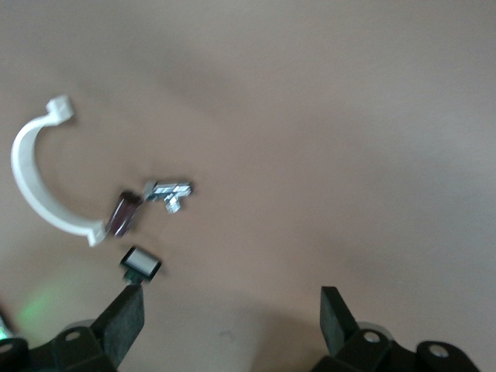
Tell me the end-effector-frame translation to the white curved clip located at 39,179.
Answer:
Left by 11.3 in, up by 2.1 in and forward by 10.3 in
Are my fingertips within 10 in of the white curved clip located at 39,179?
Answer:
No
